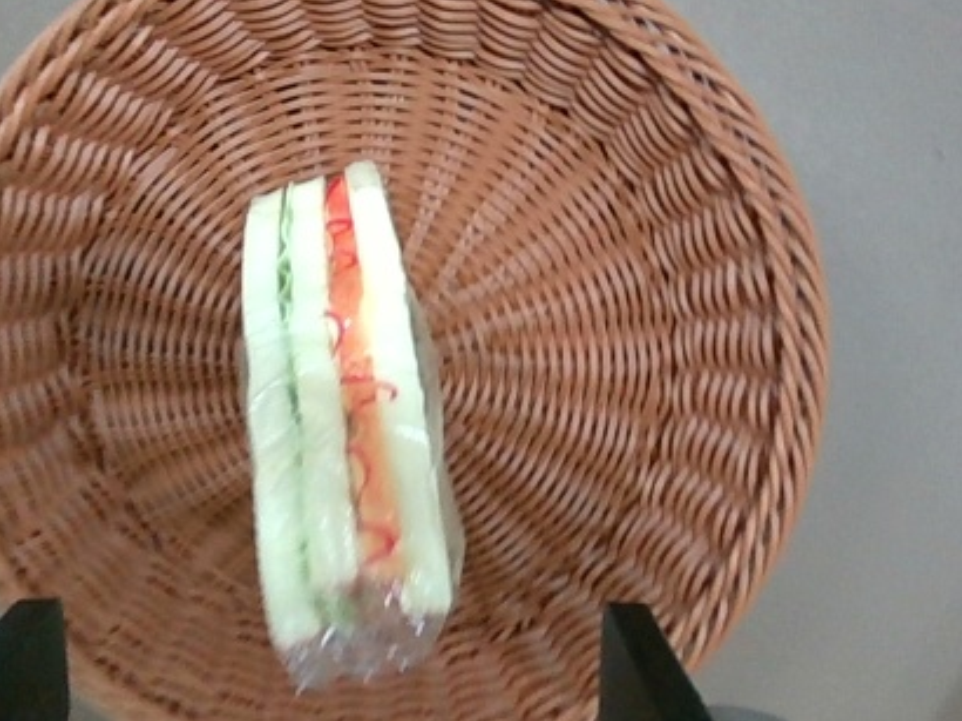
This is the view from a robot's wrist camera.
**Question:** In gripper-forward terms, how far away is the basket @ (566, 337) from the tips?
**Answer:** 169 mm

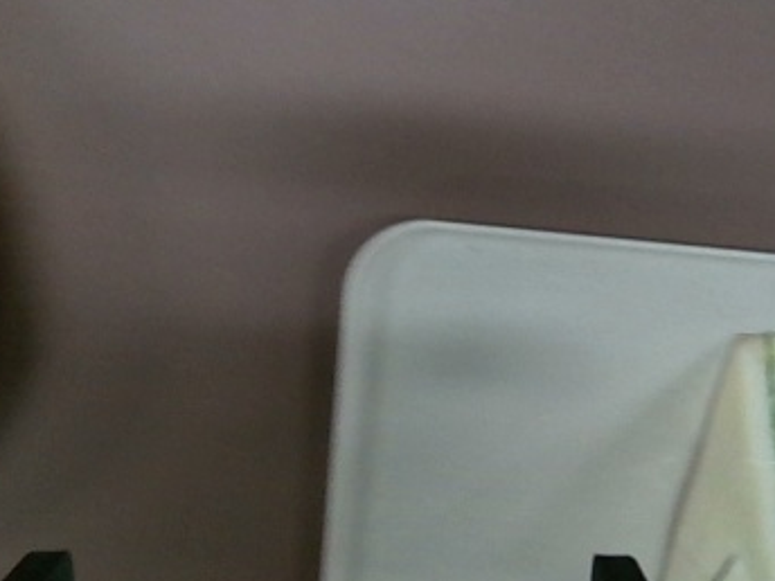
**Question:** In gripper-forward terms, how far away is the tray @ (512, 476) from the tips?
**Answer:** 231 mm

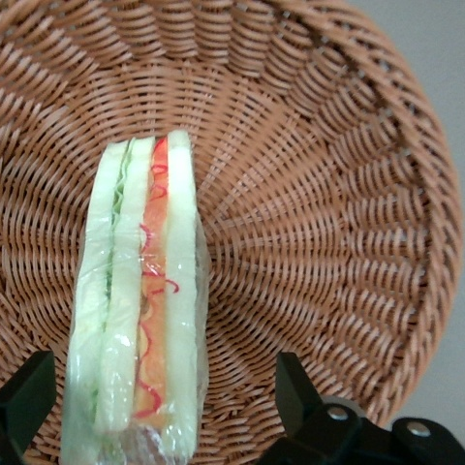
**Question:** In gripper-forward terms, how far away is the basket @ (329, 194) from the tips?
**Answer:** 68 mm

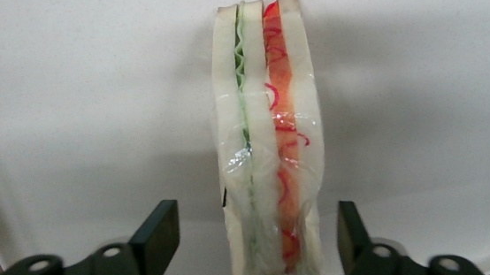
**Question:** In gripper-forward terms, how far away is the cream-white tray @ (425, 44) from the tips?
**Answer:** 62 mm

